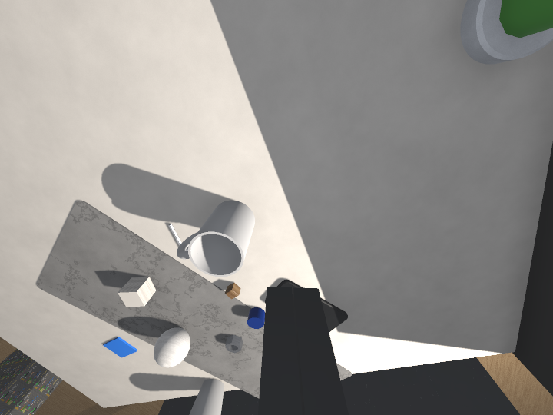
Q1. Is the nut still farther away than 10 inches along the line the tool tip is pointing?
A1. no

Q2. up or down, end-effector frame, gripper line to the nut, how far
I need it in inches. Leave out the unit. Use signs: + is down.
A2. 13.4

Q3. fingers to the hex key how far
I need it in inches. Leave out the unit.
A3. 11.1

Q4. In gripper coordinates, how is the cylinder offset from the fingertips in inches? Leave out the unit. Count right and down and forward as positive.
A4. -1.9, 9.9, 7.3

Q5. What is the forward (approach-axis) distance from the jaw tips to the ball in inches? Leave out the unit.
A5. 6.6

Q6. I'm aiming for the block at x=233, y=290: left or right from here?
A6. left

Q7. Can you confirm the mug at x=217, y=247 lies to the right of the end effector?
A7. no

Q8. Calculate the tool-frame translation, excluding approach, that aligns the gripper with the point at x=273, y=175. I need it in inches. Leave out the unit. Positive means right and down.
A8. -0.5, -0.7

